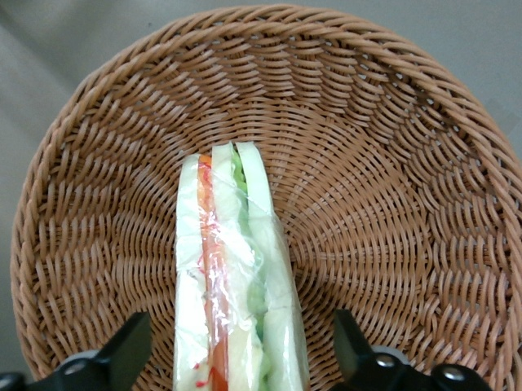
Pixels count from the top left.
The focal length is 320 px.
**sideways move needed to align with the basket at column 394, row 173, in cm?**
right by 9.8

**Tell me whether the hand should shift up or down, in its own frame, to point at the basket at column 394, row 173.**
up

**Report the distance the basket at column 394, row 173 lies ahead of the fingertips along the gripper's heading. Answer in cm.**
5.3

